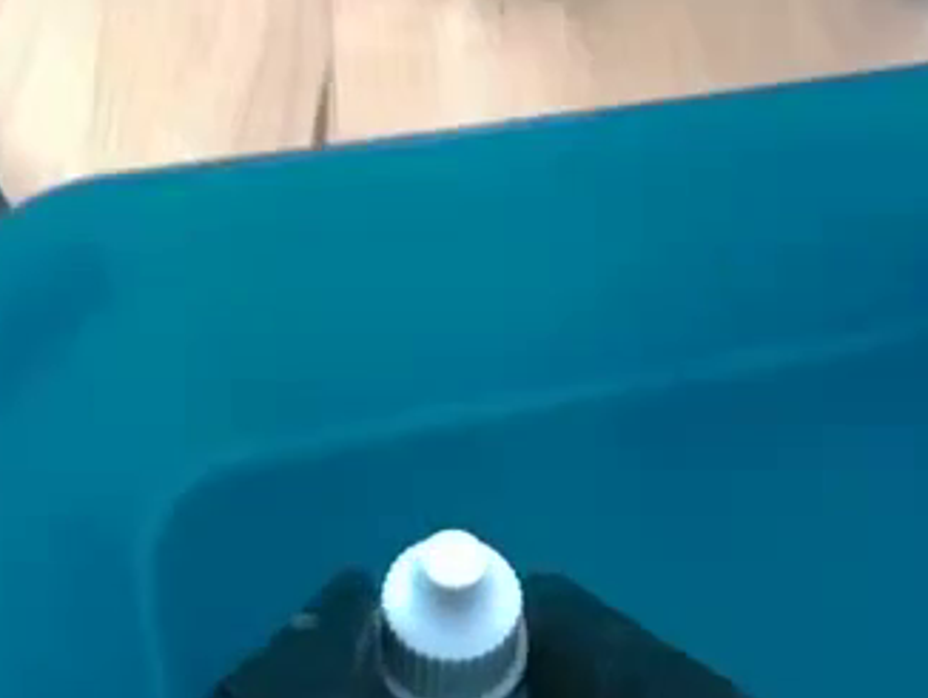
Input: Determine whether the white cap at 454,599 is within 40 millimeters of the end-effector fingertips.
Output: Yes
